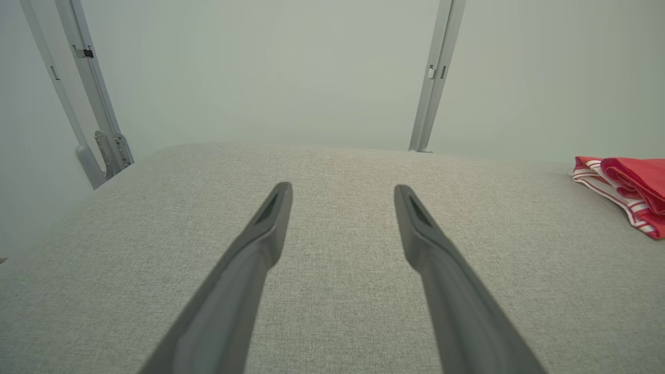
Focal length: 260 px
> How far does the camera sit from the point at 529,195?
0.372 m.
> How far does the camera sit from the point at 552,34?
0.660 m.
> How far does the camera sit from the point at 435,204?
0.335 m.
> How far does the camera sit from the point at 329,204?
0.324 m.
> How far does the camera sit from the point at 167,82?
0.719 m.
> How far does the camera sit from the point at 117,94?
0.734 m.
